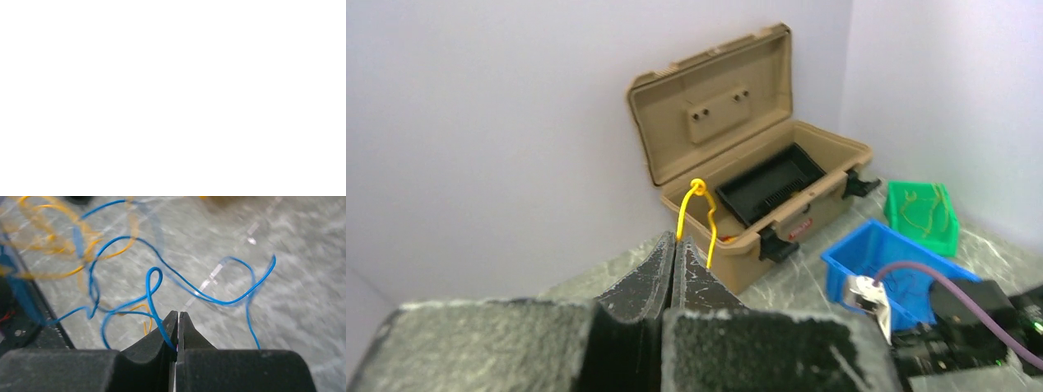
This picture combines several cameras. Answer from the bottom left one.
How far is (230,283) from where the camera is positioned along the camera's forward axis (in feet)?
0.733

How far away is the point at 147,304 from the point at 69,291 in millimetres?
144

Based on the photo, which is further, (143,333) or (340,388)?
(143,333)

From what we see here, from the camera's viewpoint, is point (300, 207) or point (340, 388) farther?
point (300, 207)

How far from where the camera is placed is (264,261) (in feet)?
0.699

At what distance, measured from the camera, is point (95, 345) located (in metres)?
0.284

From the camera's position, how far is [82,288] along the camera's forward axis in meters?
0.318

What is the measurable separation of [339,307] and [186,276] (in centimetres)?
15.6

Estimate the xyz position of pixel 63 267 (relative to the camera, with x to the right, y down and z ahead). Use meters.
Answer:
(-0.180, -0.043, 0.347)

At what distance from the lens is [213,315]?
0.224 m

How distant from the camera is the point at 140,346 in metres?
0.084

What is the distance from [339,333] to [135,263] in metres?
0.242

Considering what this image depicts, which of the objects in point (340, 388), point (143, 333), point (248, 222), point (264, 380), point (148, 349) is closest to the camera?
point (264, 380)

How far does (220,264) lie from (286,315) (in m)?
0.087

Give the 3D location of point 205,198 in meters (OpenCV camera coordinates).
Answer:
(0.042, -0.123, 0.260)

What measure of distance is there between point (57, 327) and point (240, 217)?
302 mm

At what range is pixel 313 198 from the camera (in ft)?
0.671

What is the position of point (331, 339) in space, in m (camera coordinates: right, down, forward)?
(0.141, 0.041, 0.174)

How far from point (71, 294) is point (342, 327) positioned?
341mm

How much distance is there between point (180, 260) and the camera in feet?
0.841

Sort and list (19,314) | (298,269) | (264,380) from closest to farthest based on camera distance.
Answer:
(264,380)
(298,269)
(19,314)

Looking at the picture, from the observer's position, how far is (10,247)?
1.388 ft

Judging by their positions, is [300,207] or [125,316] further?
[125,316]
